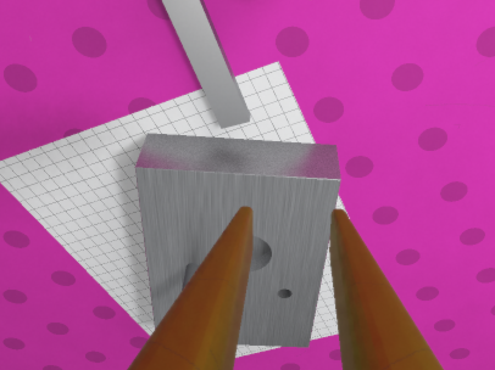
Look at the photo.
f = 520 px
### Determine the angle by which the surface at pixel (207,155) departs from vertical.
0°

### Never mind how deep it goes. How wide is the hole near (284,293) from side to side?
1cm

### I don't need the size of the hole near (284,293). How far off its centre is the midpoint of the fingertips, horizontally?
20cm

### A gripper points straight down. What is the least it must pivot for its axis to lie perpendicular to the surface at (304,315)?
0°

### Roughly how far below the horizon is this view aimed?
49°

